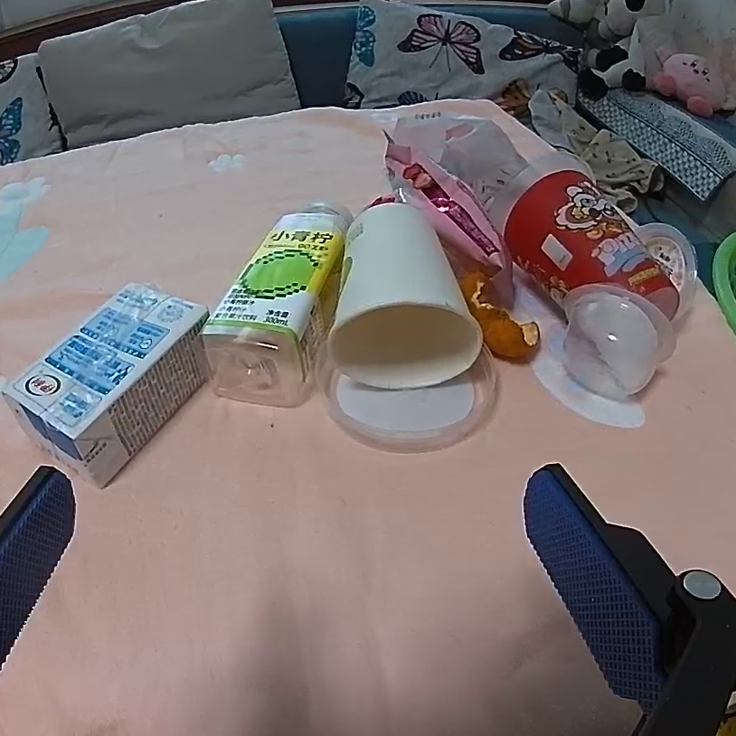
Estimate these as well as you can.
Which way must the blue-and-white milk carton near (107,378) move to reach the white paper cup near (401,299), left or right?
Right
If the white paper cup near (401,299) stays put, which way does the green-labelled bottle near (283,299) go to reach it, right or left?
Right
